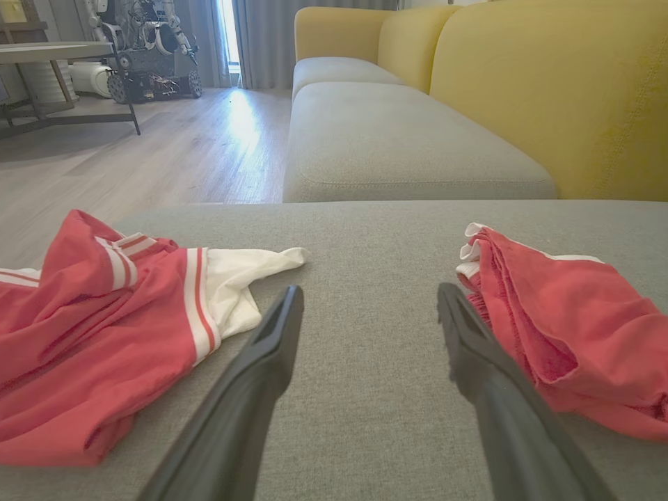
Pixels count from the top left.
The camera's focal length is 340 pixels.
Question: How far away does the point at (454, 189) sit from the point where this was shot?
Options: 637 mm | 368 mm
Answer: 637 mm

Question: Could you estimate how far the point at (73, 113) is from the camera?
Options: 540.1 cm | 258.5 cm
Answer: 258.5 cm

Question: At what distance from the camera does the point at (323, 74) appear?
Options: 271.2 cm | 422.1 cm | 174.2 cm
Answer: 174.2 cm

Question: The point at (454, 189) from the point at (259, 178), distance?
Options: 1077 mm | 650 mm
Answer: 1077 mm

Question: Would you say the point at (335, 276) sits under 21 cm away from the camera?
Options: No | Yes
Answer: No

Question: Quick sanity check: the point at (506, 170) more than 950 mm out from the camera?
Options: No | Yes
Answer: No

